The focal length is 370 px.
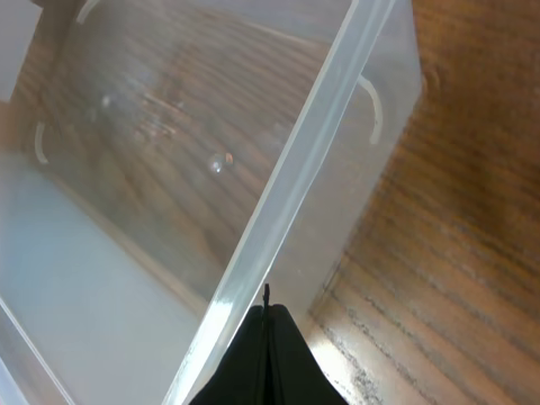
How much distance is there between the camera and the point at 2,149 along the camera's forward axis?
33.1cm

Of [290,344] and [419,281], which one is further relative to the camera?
[419,281]

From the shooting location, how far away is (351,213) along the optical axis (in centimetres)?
17.7

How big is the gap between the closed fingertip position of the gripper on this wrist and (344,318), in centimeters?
9.0

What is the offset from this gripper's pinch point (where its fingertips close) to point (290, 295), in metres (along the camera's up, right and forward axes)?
(-0.013, 0.012, 0.092)

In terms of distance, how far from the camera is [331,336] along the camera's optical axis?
6.96 inches

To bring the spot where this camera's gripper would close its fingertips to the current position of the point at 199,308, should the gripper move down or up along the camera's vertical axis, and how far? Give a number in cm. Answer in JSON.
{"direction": "down", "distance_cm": 2.8}

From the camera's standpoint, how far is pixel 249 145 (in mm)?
209

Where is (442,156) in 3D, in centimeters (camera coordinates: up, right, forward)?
(2.0, 7.5, 16.0)

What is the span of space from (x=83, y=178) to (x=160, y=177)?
81mm

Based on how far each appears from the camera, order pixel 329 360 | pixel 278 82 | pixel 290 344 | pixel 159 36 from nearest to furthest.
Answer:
pixel 290 344
pixel 329 360
pixel 278 82
pixel 159 36

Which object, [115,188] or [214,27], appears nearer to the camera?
[214,27]

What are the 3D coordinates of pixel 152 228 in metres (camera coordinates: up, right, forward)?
(-0.017, -0.077, 0.240)

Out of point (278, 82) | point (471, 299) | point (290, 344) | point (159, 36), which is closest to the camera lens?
point (290, 344)

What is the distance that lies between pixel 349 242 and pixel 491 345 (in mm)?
70

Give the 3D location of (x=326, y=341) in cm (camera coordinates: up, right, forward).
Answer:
(-6.7, 2.7, 17.7)

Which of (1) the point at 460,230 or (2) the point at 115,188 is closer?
(1) the point at 460,230

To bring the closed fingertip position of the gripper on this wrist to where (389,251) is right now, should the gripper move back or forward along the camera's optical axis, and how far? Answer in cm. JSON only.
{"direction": "forward", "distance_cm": 7.2}

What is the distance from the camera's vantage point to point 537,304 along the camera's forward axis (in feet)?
0.46

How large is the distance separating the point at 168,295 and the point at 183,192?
0.213 feet

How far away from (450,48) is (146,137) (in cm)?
18.8

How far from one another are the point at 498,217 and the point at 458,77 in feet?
0.21

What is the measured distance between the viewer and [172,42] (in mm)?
245

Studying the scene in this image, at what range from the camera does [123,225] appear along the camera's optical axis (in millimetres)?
254

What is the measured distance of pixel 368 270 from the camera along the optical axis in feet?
0.56

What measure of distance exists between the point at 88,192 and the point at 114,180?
1.18 inches

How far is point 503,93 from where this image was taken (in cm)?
15.1
